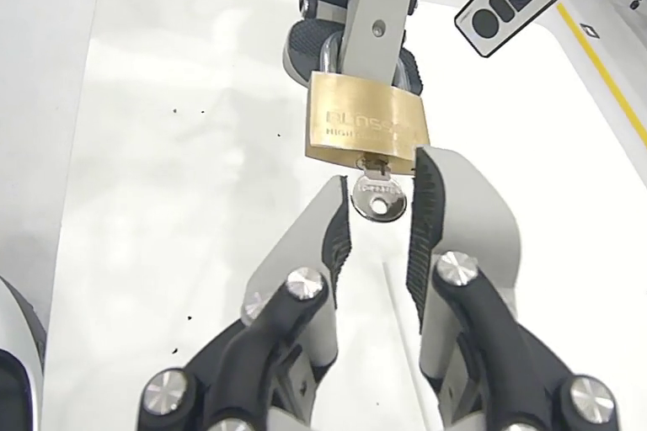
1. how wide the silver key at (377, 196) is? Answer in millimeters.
18
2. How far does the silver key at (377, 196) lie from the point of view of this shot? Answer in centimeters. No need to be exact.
15
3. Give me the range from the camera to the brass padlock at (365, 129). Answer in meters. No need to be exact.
0.15
